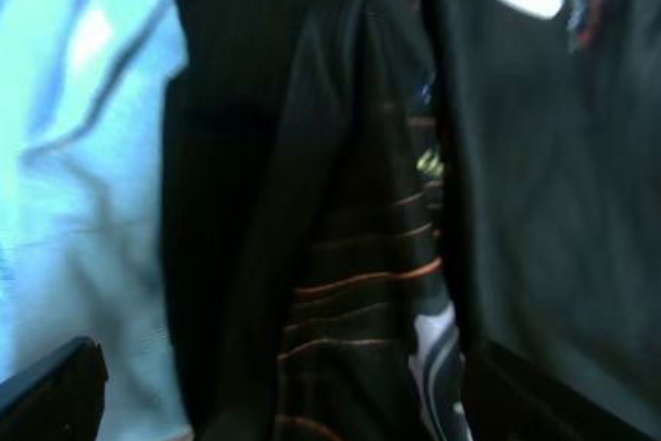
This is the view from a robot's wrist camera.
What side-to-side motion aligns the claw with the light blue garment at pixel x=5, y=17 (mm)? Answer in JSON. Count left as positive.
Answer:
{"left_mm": 65}
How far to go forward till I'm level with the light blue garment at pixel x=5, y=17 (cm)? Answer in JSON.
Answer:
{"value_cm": 4.8}
